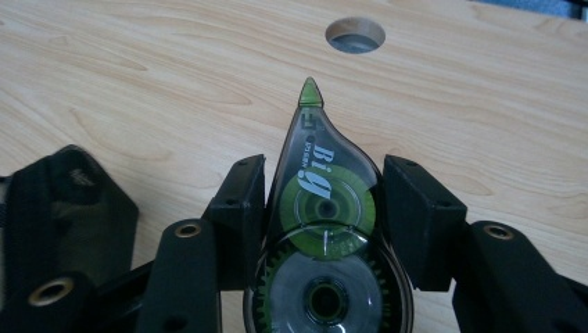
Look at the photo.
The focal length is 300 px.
Q1. Is a can visible? Return a boolean.
A1. false

Q2. What distance is the surface at (15, 106) from the camera at (inches)? Leave out the unit.
A2. 9.1

Q3. By what amount is the tabletop at (139, 83) deeper than the surface at (305, 125) (inches)? Leave out the unit.
A3. 5.6

Q4. How far does the correction tape dispenser lie from the point of view of this shot (inches)? Leave out the unit.
A4. 3.2

